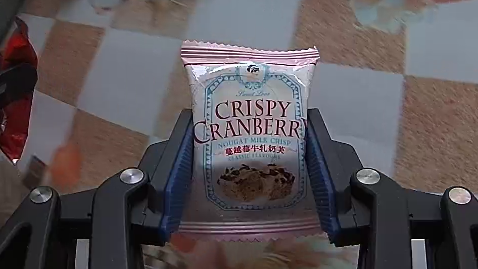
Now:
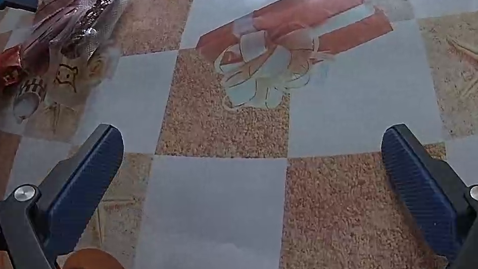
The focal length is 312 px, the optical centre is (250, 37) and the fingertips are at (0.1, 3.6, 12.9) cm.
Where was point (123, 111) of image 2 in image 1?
[247, 13]
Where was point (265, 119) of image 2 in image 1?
[387, 41]
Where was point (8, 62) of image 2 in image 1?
out of view
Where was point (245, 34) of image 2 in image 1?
out of view
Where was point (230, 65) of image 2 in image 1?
out of view
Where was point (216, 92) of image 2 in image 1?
[345, 11]
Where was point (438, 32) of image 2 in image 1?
out of view
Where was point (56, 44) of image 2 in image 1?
out of view
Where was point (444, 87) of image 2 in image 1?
out of view
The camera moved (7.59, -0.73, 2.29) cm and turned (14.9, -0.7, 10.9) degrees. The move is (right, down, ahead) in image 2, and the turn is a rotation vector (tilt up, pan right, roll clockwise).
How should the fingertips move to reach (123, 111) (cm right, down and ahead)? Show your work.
In image 1: (247, 13)
Lens distortion: too large to triangulate
Estimated depth ≈ 16.5 cm
Right of the camera ≈ -7.3 cm
Down from the camera ≈ 4.3 cm
Offset = (right, down, depth) − fingertips = (-7.3, 4.3, 16.5) − (0.1, 3.6, 12.9) = (-7.4, 0.7, 3.6) cm
Between the fingers? no
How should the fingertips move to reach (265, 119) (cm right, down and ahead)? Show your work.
In image 1: (387, 41)
Lens distortion: too large to triangulate
Estimated depth ≈ 13.6 cm
Right of the camera = (x − centre x) × depth ÷ focal length = (265 − 250) × 13.6 ÷ 312 = 0.7 cm
Down from the camera = (y − centre y) × depth ÷ focal length = (119 − 37) × 13.6 ÷ 312 = 3.6 cm
Offset = (right, down, depth) − fingertips = (0.7, 3.6, 13.6) − (0.1, 3.6, 12.9) = (0.6, 0.0, 0.7) cm
Between the fingers? maybe
